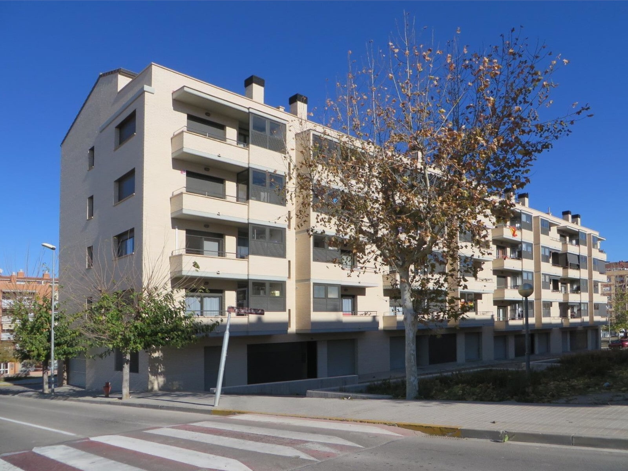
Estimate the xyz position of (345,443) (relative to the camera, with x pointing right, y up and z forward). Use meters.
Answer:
(0.53, -3.46, 9.20)

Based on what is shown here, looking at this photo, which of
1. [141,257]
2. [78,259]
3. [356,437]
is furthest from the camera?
[78,259]

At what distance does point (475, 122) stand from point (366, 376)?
21.1 m

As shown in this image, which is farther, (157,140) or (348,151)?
(157,140)

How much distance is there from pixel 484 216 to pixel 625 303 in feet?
242

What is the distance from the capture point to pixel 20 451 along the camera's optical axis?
9.73m

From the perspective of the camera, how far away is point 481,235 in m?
14.1

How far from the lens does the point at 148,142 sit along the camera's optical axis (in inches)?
990

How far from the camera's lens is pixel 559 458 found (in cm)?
769

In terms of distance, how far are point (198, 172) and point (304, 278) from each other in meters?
7.86

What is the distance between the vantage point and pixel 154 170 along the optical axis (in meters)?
25.2

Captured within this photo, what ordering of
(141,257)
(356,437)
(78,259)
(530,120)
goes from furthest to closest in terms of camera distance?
1. (78,259)
2. (141,257)
3. (530,120)
4. (356,437)

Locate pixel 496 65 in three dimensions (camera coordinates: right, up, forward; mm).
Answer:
(4547, 4225, 13766)

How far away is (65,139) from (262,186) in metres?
15.2

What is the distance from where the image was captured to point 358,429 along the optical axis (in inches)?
412

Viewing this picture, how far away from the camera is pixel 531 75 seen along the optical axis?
13719mm

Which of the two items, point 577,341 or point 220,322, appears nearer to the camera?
point 220,322

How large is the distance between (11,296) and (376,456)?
93.2ft

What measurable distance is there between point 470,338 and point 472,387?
3074 centimetres

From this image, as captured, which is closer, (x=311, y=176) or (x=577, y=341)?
(x=311, y=176)

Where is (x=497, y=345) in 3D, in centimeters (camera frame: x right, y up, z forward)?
(1617, -969, 4884)

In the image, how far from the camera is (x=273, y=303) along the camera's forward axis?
90.4ft

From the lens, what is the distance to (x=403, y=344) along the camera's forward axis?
122 feet
